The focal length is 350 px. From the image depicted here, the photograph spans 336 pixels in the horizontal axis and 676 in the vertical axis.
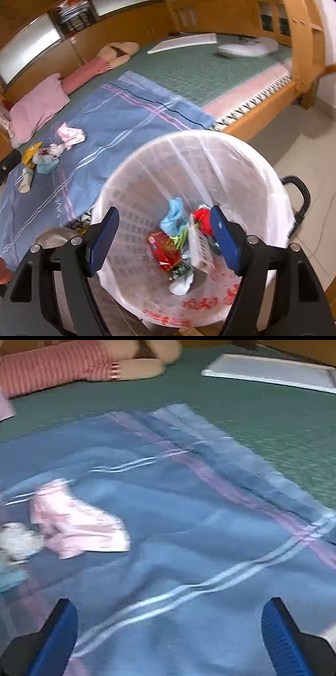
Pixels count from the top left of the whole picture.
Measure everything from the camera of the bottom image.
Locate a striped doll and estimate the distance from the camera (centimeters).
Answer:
(92, 359), 110.1 centimeters

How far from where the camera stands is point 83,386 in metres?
1.084

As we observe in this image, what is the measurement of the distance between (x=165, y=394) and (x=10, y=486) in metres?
0.563

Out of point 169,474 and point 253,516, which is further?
point 169,474

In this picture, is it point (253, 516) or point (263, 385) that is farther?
point (263, 385)

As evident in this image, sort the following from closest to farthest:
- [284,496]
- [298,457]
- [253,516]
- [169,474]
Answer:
[253,516], [284,496], [169,474], [298,457]

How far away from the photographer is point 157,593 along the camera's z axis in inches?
14.51

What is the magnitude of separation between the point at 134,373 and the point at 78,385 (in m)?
0.192

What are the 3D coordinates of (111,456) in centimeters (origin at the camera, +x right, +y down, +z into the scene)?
(-10.4, -9.6, 63.6)

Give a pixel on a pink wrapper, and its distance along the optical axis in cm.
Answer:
(78,527), 40.5 cm

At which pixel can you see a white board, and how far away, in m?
(276, 376), 1.128 m

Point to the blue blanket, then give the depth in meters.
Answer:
[182, 560], 0.410 meters

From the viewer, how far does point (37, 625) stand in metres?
0.334

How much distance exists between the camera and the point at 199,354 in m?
1.454

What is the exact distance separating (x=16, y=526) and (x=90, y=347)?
92.2 centimetres

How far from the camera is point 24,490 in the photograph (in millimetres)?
551

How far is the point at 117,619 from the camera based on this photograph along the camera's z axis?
338 millimetres

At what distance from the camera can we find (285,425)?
0.767 meters

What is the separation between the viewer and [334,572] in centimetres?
38.4

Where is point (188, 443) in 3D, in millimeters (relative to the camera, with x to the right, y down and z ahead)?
(40, -126, 671)

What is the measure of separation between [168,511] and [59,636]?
395 millimetres
